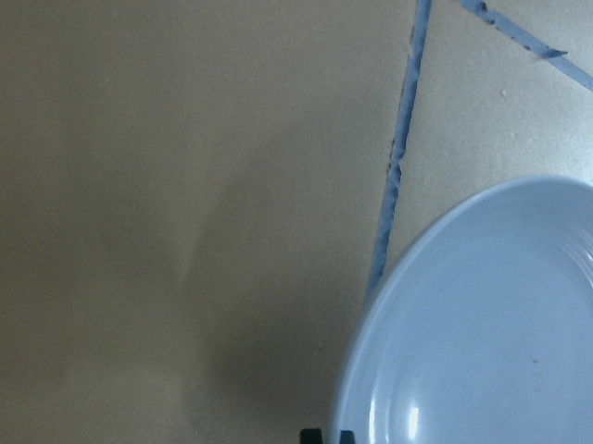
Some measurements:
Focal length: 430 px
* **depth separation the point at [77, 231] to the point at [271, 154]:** 37 mm
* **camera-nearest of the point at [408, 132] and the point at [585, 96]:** the point at [408, 132]
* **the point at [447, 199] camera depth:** 249 mm
